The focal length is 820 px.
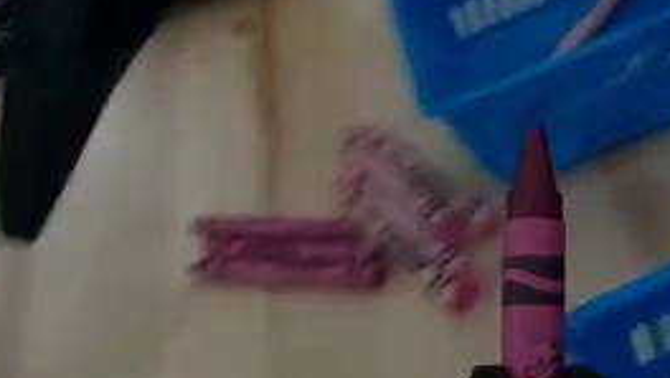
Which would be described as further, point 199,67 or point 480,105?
point 199,67

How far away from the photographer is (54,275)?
15.49 inches

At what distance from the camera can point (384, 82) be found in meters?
0.378

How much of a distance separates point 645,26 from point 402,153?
118 millimetres

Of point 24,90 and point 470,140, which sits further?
point 470,140

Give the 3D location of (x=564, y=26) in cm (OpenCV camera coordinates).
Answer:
(9.6, -6.8, 34.1)

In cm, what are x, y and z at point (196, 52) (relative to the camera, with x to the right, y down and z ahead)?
(-7.2, -7.3, 46.8)

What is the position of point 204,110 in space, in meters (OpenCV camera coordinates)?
(-0.063, -0.038, 0.427)

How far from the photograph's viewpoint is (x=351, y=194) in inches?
13.00

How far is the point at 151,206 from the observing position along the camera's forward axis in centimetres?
39.6

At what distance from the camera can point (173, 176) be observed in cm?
40.3

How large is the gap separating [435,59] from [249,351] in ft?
0.421

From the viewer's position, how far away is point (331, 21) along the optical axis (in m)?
0.430

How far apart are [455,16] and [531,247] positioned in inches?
10.46

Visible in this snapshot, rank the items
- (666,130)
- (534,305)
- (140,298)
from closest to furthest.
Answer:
(534,305) < (666,130) < (140,298)

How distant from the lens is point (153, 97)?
1.503 feet

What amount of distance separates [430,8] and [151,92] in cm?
18.6

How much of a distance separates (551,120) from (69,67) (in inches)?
6.09

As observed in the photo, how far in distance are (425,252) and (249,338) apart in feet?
0.246

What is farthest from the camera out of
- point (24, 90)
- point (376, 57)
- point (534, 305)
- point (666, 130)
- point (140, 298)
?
point (376, 57)

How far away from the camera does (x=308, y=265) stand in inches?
12.39

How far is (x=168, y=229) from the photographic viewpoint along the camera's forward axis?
1.239 feet

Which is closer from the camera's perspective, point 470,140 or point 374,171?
point 470,140
